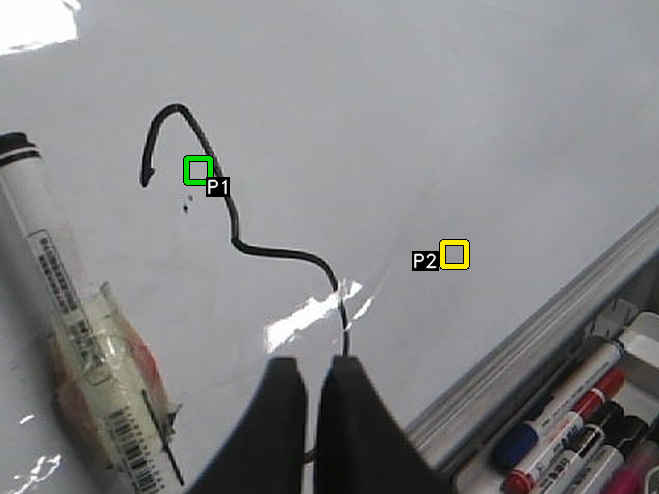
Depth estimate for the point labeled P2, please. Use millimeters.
319 millimeters.
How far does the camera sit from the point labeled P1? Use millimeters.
253 millimeters.
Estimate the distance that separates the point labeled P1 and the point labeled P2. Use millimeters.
121 millimeters.
